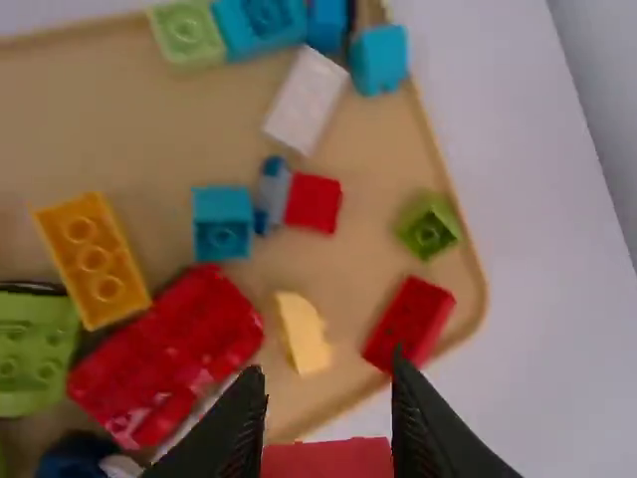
**Question:** Roughly how far is pixel x=460, y=46 from pixel x=168, y=408 in the actual scene? A rough figure will do.
**Answer:** approx 32cm

**Question:** what is distance of the red block at x=326, y=460 to the camera
A rough figure will do.
**Answer:** 9cm from the camera.

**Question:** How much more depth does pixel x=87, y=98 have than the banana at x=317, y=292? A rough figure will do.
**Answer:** I can't tell, because I don't see any banana.

